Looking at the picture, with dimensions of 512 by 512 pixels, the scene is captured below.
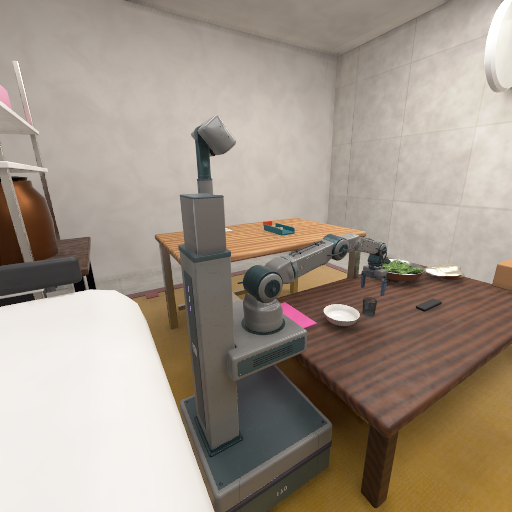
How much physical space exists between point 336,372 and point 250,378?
428 millimetres

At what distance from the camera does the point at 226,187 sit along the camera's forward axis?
3.648 metres

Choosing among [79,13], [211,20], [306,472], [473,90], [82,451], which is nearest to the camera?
[82,451]

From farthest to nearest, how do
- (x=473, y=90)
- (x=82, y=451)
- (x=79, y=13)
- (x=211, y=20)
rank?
(x=211, y=20) > (x=473, y=90) > (x=79, y=13) > (x=82, y=451)

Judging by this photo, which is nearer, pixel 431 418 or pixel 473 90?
pixel 431 418

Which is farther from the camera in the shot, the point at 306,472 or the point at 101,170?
the point at 101,170

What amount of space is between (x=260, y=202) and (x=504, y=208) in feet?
9.044

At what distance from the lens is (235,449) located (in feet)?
3.101

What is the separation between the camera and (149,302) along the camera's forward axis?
2558 millimetres

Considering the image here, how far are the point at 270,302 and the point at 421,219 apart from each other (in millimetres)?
3194

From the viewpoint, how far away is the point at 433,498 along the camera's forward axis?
3.230ft

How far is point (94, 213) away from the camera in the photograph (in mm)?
2953

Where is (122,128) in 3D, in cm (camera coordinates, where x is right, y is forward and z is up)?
(-144.6, 289.0, 138.1)

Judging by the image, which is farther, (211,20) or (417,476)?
(211,20)

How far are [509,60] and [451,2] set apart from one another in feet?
3.475

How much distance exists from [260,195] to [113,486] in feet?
12.858

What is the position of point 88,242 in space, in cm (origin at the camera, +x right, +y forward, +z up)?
(-108.5, 172.8, 8.7)

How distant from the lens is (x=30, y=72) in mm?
2435

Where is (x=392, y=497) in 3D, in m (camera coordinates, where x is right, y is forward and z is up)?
(0.507, 0.990, -0.896)

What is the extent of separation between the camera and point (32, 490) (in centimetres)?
16.3

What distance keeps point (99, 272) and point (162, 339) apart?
5.485ft

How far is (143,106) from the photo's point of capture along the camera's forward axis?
293.7cm

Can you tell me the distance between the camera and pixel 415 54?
121.97 inches
